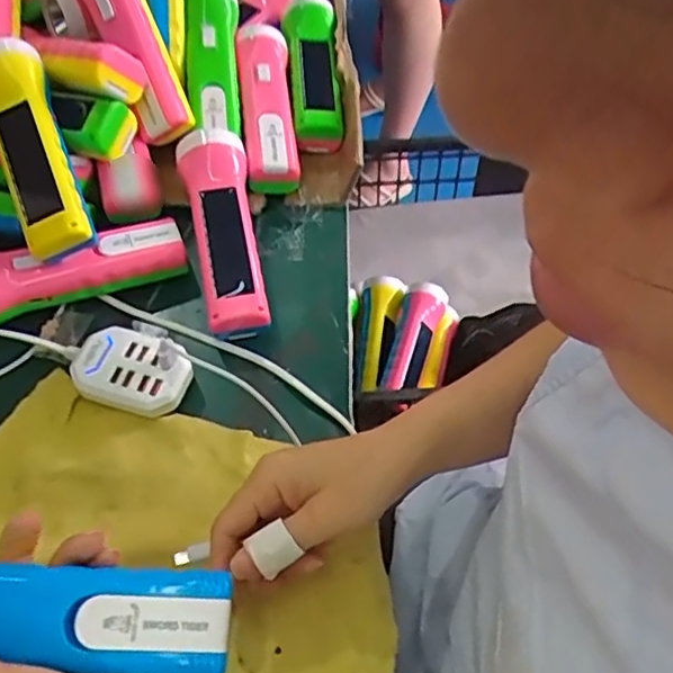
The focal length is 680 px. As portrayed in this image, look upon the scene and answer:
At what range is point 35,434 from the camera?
17.08 inches

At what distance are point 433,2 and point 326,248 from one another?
940 millimetres

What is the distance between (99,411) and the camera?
0.447 metres

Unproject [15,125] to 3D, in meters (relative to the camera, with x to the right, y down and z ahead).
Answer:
(-0.237, -0.156, 0.503)

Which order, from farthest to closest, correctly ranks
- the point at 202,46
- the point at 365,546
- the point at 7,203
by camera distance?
1. the point at 202,46
2. the point at 7,203
3. the point at 365,546

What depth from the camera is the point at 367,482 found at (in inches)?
14.52

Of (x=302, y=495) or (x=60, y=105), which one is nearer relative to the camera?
(x=302, y=495)

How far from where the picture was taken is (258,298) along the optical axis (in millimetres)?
468

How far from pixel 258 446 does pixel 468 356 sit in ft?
1.582

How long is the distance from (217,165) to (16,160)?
0.548 ft

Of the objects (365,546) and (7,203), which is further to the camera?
(7,203)

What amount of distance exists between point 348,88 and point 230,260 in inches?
8.05

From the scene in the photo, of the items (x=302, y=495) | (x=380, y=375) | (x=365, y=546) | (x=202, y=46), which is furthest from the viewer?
(x=380, y=375)

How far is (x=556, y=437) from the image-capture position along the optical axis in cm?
29.6

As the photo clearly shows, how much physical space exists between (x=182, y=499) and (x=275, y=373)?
10.4cm

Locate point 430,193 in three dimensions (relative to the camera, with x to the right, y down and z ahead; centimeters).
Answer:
(13.7, -21.0, 99.9)

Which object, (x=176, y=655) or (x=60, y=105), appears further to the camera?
(x=60, y=105)

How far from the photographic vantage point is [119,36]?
498mm

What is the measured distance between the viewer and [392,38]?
1.294 meters

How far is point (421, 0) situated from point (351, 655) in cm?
118.3

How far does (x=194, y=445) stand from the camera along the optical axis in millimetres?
439

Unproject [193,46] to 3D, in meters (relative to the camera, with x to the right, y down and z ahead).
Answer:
(-0.118, -0.239, 0.562)

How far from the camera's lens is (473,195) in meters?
1.007
